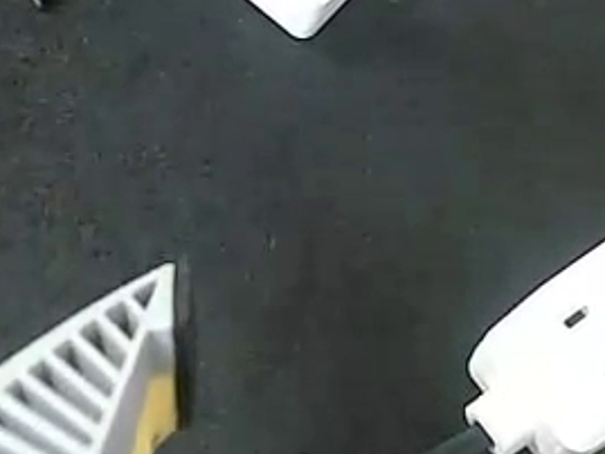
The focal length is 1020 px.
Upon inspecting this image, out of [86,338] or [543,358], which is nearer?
[86,338]

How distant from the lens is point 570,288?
8.01 inches

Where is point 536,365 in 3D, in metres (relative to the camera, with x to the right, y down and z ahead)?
(0.044, 0.026, 0.200)

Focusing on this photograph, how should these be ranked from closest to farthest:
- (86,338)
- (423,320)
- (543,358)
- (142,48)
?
(86,338) → (543,358) → (423,320) → (142,48)

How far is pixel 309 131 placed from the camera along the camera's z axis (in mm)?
235

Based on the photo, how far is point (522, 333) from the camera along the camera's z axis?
20.5 cm

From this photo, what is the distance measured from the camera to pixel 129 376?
10.3 centimetres

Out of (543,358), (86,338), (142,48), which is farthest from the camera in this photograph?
(142,48)

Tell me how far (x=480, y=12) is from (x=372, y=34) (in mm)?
28

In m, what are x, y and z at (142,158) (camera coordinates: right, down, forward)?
(-0.036, -0.015, 0.230)

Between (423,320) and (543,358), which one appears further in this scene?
(423,320)

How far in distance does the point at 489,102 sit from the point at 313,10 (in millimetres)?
47

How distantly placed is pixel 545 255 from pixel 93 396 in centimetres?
14.7

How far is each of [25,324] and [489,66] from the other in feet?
0.40

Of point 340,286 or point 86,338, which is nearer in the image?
point 86,338

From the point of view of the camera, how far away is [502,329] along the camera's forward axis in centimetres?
20.8

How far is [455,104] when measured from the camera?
0.788 feet

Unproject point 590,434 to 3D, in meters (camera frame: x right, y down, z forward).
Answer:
(0.052, 0.037, 0.194)

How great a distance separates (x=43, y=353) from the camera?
0.341 feet

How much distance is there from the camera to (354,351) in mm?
217

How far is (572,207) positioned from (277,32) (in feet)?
0.26

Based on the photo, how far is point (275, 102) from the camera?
0.24 metres

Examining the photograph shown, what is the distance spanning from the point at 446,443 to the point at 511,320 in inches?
1.09
